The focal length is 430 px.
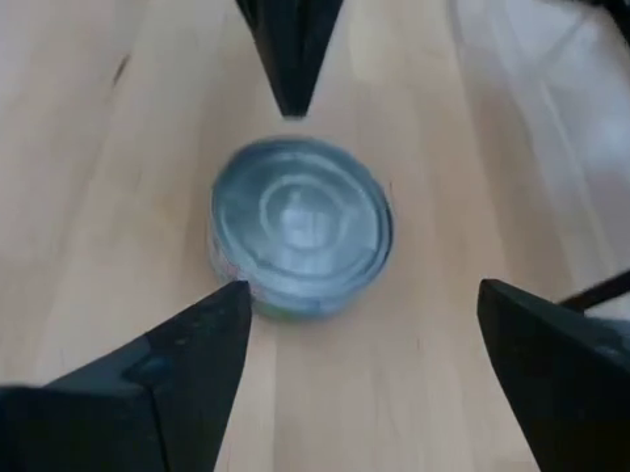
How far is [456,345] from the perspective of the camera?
0.725ft

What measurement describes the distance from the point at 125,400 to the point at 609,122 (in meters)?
0.448

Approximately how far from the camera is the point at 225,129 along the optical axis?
24.7cm

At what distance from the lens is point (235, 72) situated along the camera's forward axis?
27.2 cm

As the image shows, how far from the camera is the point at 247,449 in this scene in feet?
0.560

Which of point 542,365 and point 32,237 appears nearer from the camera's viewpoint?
point 542,365

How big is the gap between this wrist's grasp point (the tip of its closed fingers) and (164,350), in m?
0.053

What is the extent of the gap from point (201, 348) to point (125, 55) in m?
0.236

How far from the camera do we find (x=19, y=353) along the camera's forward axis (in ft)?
0.540

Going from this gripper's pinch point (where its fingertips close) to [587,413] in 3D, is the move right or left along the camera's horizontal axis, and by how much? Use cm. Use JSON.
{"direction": "right", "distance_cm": 3.1}

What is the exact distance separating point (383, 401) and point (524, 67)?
0.332m

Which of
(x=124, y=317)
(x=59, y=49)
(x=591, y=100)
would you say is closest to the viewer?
(x=124, y=317)

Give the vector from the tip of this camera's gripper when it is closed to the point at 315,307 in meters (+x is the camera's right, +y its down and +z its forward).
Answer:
(-0.012, 0.013, 0.078)

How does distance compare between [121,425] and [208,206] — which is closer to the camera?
[121,425]

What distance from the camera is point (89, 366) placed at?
0.066m

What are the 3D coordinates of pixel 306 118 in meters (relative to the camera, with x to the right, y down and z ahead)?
(-0.005, -0.074, 0.270)

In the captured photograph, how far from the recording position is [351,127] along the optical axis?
278mm

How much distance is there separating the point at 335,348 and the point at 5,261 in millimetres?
147

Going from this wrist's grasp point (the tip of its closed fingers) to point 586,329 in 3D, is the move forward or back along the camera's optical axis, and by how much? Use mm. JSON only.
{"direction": "back", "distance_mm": 34}

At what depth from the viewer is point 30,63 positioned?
231mm

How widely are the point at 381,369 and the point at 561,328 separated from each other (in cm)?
13.7

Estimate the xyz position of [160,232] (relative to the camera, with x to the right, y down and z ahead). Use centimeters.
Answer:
(-7.4, -0.2, 20.5)

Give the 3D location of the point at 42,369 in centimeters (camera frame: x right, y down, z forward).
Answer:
(-10.4, 5.1, 16.4)

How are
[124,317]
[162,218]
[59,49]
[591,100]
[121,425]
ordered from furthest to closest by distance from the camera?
[591,100]
[59,49]
[162,218]
[124,317]
[121,425]

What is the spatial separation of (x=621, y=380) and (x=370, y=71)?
0.290 metres

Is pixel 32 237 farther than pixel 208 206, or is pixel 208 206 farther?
pixel 208 206

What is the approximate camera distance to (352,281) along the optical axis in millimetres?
192
